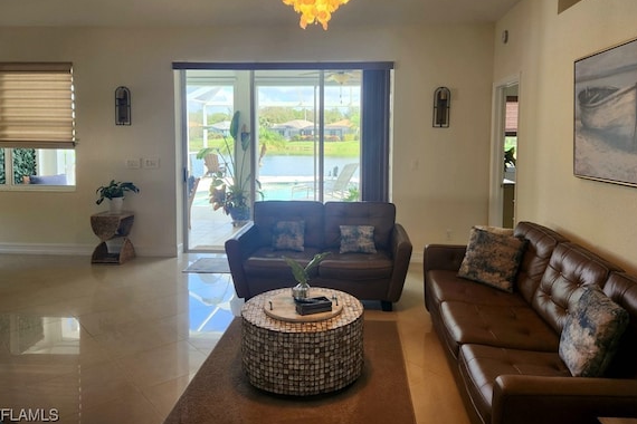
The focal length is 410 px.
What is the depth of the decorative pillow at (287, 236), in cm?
384.6
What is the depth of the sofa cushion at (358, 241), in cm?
376.6
